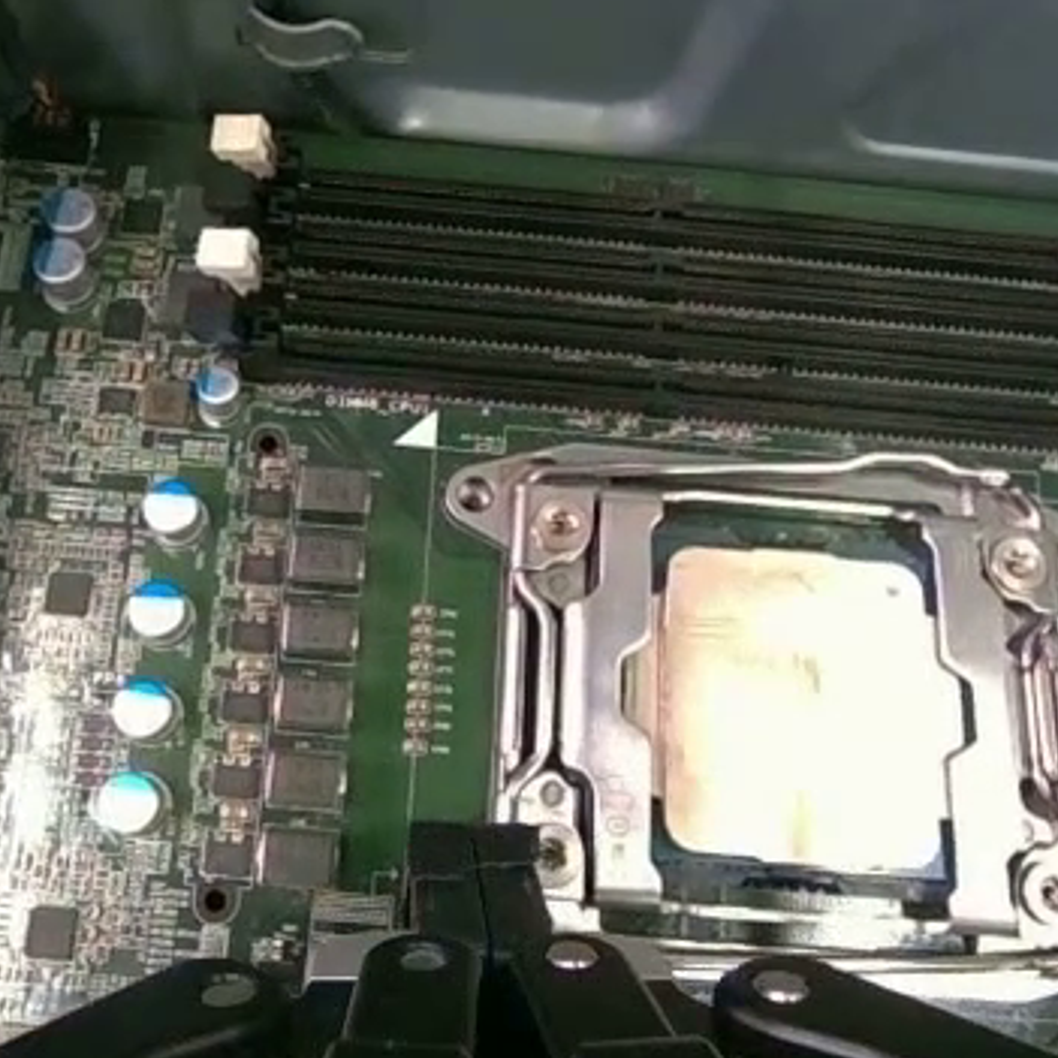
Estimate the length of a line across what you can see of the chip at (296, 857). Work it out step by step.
Physical size ≈ 1.0 cm
Endpoints: (260, 857), (336, 857)
Size in the image = 336 - 260 = 76 px
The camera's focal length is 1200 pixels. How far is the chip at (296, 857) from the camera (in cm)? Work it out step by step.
Distance = focal length × physical size / size in the image = 1200 × 1.0 / 76 = 15.8 cm
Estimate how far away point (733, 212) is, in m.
0.20
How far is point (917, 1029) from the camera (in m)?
0.10
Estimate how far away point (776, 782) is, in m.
0.16
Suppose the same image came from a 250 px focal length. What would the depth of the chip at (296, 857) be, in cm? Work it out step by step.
Distance = focal length × physical size / size in the image = 250 × 1.0 / 76 = 3.3 cm
